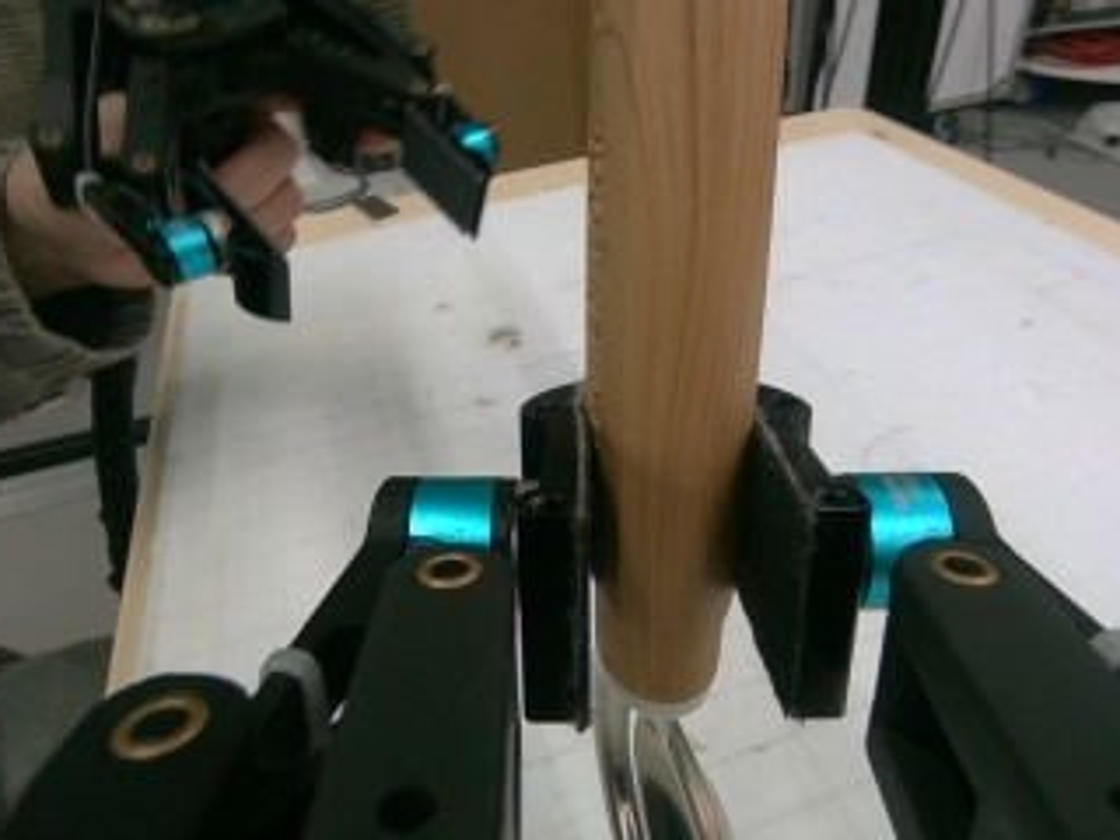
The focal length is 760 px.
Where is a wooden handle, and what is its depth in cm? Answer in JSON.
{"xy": [687, 54], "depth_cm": 7.3}
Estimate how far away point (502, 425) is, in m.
0.35
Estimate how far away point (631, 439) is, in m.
0.09
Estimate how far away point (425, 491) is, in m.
0.08
